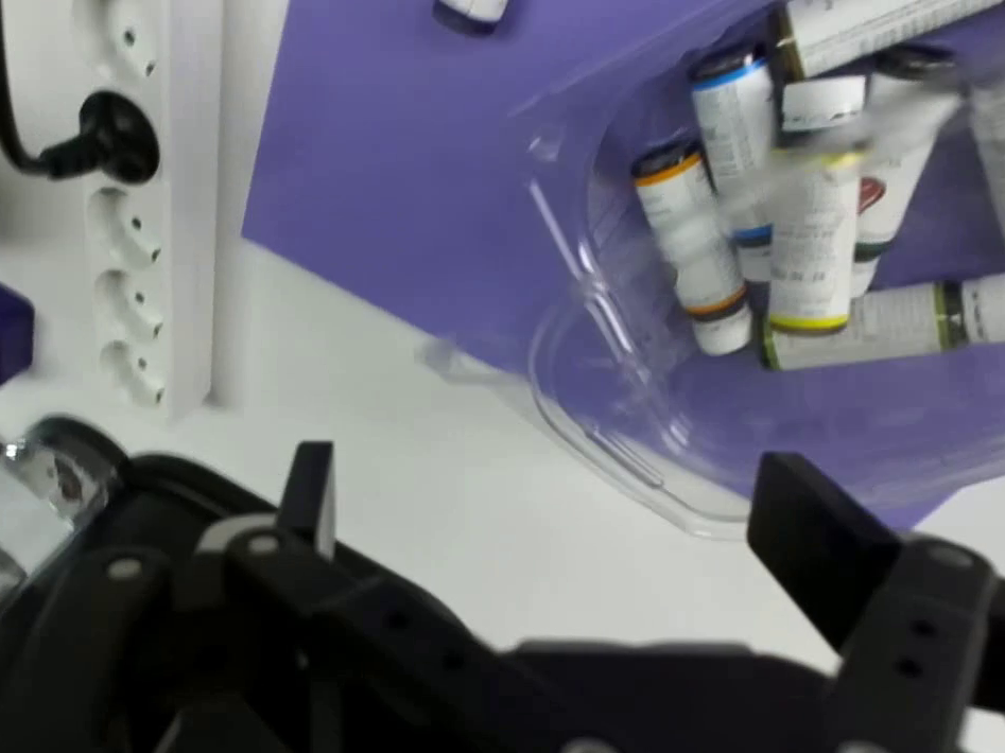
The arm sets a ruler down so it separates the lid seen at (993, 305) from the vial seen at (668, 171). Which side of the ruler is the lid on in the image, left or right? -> right
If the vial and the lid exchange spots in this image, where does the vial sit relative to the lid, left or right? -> right
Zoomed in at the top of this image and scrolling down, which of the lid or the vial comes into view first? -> the vial
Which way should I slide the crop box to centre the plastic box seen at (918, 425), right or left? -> right
